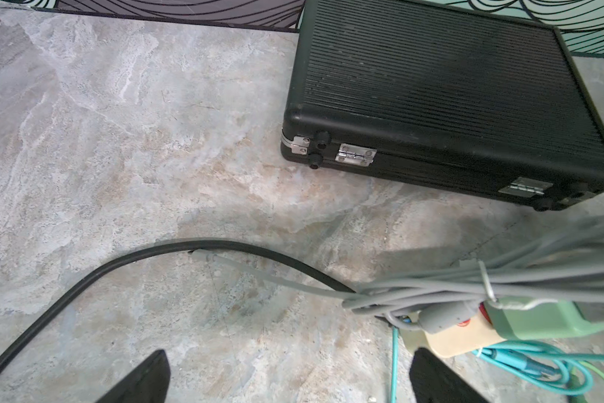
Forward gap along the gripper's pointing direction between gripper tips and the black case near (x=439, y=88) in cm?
19.3 centimetres
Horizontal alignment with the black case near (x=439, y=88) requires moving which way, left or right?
right
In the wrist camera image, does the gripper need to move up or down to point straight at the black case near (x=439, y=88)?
up
